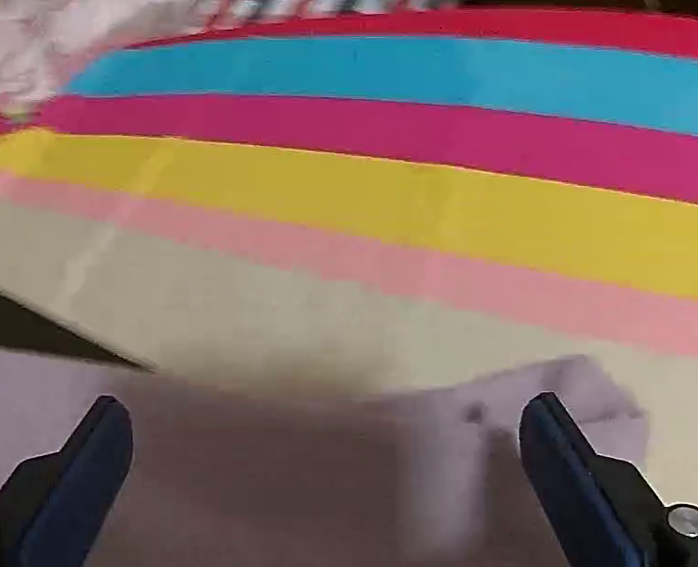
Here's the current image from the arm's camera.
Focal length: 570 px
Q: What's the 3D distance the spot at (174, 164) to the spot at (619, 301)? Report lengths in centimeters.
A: 24.0 cm.
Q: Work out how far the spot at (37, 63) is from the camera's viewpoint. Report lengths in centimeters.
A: 81.4 cm.
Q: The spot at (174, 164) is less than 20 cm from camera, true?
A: No.
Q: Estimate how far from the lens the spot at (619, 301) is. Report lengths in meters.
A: 0.181 m.
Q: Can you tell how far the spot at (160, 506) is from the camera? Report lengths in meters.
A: 0.141 m.
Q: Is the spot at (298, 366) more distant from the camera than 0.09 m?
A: Yes.
